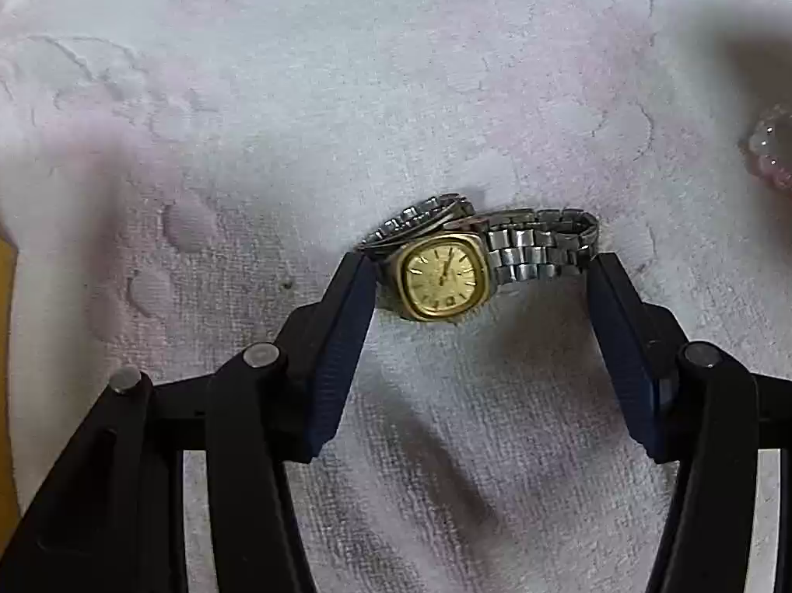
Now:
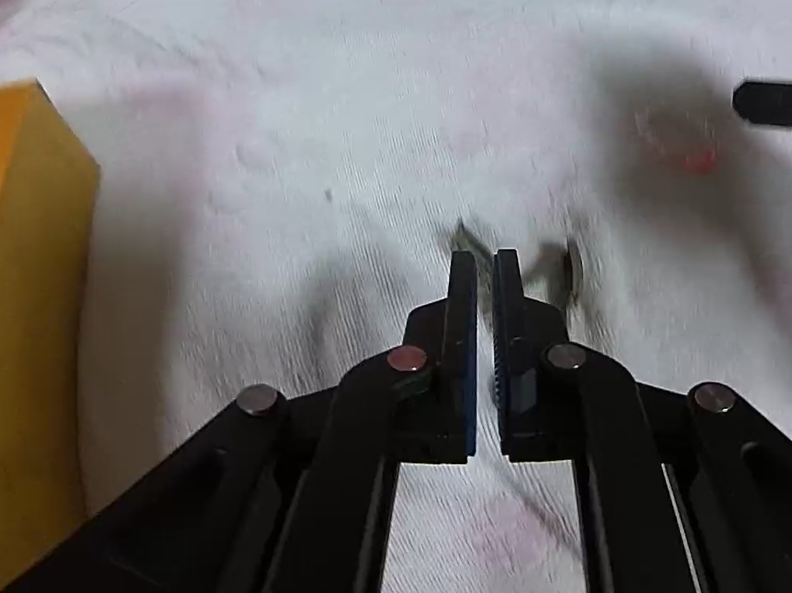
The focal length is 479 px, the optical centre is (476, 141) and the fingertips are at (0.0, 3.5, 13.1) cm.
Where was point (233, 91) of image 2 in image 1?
[160, 135]
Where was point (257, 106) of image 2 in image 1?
[190, 155]
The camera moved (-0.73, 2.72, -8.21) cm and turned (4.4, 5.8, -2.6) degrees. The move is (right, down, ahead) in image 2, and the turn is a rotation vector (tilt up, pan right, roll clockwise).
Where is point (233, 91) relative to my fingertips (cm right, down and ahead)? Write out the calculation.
Match in image 1: (160, 135)
Lens distortion: too large to triangulate
Estimated depth: about 21.7 cm
Right of the camera: about -12.2 cm
Down from the camera: about -2.5 cm
Offset = (right, down, depth) - fingertips = (-12.2, -2.5, 21.7) - (0.0, 3.5, 13.1) = (-12.2, -6.0, 8.6) cm
Would closing now pinch that exact spot? no
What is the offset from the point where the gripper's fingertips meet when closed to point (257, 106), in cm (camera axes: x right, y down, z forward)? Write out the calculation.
Match in image 1: (190, 155)
Lens distortion: too large to triangulate
Estimated depth: about 21.5 cm
Right of the camera: about -10.6 cm
Down from the camera: about -1.7 cm
Offset = (right, down, depth) - fingertips = (-10.6, -1.7, 21.5) - (0.0, 3.5, 13.1) = (-10.6, -5.2, 8.4) cm
Would closing now pinch that exact spot? no
